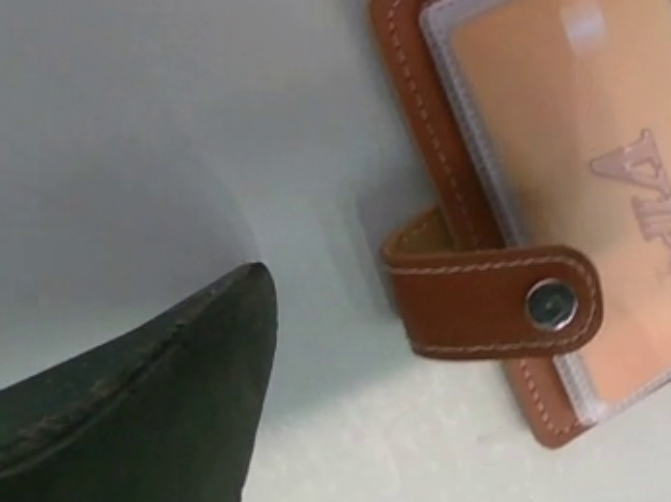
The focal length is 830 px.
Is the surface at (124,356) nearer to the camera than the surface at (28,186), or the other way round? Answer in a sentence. Checking the surface at (28,186) against the surface at (124,356), the one with less depth is the surface at (124,356).
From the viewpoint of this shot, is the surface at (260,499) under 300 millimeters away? yep
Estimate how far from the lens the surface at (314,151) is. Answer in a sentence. From the lens, the surface at (314,151) is about 155 millimeters away.
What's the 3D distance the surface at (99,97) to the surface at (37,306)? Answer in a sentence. A straight line from the surface at (99,97) to the surface at (37,306) would be 37 millimeters long.
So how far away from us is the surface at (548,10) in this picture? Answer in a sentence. The range from the camera to the surface at (548,10) is 147 millimeters.
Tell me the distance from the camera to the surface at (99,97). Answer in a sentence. Relative to the camera, the surface at (99,97) sits at a depth of 145 millimeters.
